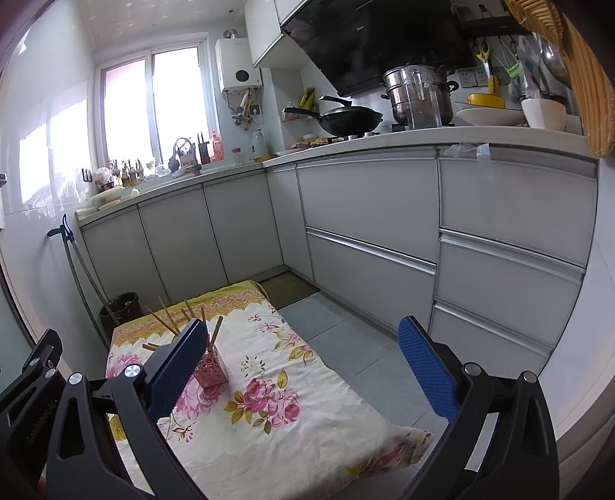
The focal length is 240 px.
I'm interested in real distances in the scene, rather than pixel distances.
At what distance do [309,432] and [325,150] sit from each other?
85.1cm

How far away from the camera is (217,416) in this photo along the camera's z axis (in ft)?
1.214

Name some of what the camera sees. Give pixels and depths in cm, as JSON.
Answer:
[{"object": "holder", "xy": [212, 370], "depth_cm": 44.0}]

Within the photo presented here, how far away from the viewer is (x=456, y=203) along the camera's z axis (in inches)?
18.94

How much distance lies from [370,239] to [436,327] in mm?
381

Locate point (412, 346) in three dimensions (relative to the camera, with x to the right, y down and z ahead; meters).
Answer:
(0.050, 0.042, 0.096)

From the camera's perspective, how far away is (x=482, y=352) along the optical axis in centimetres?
49.9

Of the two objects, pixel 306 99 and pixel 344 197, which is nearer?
pixel 344 197

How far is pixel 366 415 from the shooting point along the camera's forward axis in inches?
13.19

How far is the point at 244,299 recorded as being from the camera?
2.572 ft

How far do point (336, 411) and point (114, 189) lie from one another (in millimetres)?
1611

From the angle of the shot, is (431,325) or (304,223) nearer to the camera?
(431,325)

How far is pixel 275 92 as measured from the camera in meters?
1.477

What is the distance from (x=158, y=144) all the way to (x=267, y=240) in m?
1.253

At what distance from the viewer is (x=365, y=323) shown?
1026 mm

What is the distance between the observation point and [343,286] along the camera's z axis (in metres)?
1.063

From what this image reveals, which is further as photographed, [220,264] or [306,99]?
[306,99]

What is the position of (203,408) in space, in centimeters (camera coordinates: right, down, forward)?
(-21.0, 32.3, 39.0)
